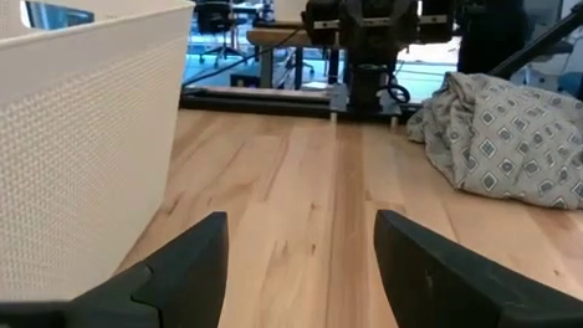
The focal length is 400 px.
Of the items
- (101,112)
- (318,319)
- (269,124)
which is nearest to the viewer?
(101,112)

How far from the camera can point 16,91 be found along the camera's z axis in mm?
157

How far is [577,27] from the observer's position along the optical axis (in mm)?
653

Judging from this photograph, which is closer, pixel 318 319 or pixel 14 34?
pixel 318 319

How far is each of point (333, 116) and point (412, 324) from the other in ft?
2.208

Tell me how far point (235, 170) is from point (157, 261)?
0.472m

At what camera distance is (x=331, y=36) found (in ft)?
1.879

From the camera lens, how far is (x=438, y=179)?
1.754 ft

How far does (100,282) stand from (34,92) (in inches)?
7.53

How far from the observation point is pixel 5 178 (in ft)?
0.539

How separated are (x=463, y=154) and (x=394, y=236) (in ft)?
1.510

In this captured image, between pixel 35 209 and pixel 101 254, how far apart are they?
114mm

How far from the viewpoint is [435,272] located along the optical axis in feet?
0.252

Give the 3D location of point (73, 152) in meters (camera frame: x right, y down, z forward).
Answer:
(-0.122, -0.007, 0.217)

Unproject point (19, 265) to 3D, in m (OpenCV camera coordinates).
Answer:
(-0.134, 0.050, 0.190)

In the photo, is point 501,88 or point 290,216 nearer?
point 290,216

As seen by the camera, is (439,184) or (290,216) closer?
(290,216)

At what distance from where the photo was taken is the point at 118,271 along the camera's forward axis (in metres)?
0.349

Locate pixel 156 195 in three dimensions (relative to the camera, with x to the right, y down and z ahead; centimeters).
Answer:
(-14.3, 3.3, 41.6)

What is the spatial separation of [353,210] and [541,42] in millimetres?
466

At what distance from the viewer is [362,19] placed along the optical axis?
520 mm

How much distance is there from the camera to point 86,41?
19.8 cm

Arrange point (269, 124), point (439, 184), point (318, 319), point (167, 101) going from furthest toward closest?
point (269, 124)
point (439, 184)
point (167, 101)
point (318, 319)
